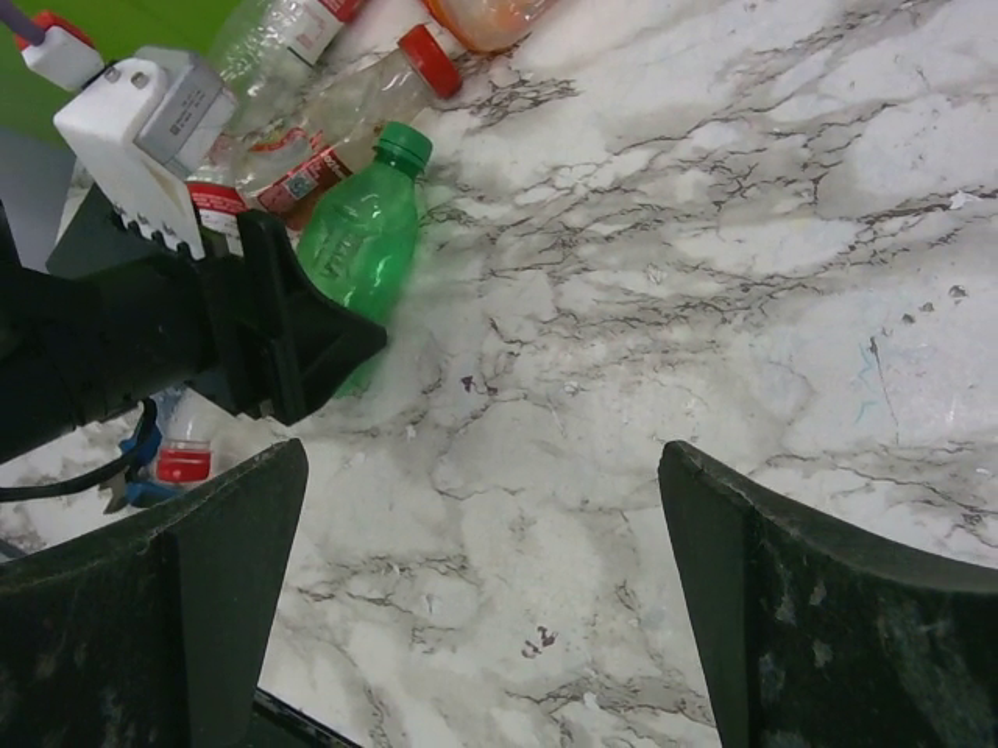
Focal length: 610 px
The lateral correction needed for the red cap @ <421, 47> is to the left.
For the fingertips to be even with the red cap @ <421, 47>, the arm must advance 28 centimetres.
